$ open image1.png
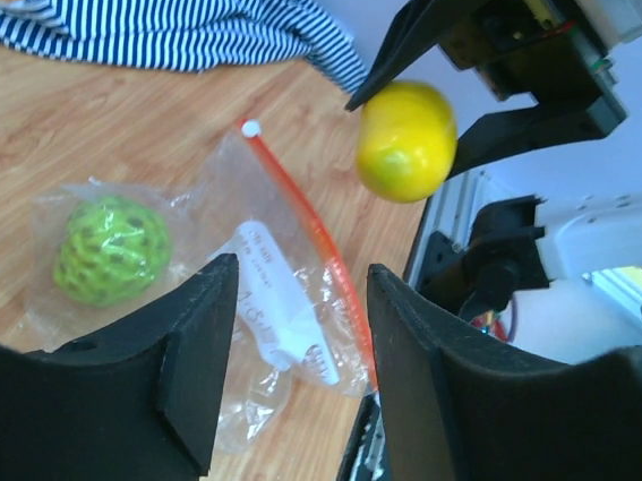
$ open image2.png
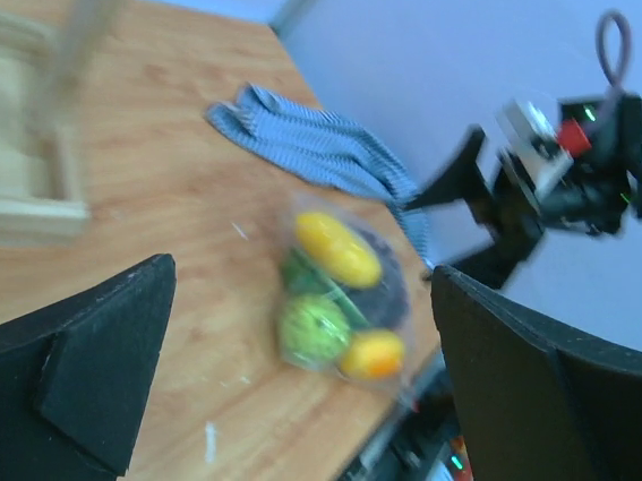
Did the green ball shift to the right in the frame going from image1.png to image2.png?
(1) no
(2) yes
2
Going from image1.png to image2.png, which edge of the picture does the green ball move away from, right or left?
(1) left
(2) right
1
